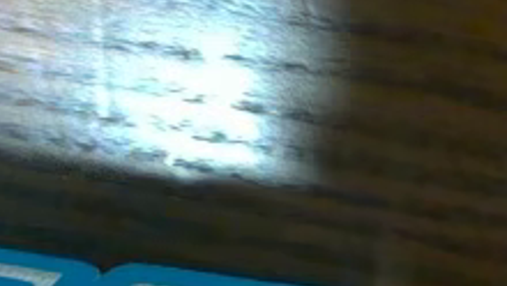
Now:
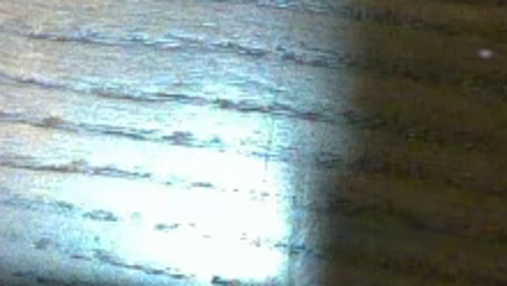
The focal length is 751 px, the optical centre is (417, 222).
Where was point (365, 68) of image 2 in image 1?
moved
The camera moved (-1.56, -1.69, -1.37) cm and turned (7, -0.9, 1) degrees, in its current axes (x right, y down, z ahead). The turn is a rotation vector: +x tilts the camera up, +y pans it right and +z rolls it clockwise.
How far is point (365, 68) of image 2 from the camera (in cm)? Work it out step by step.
In image 1: it moved, so can't triangulate
Depth by eye ≈ 8.2 cm
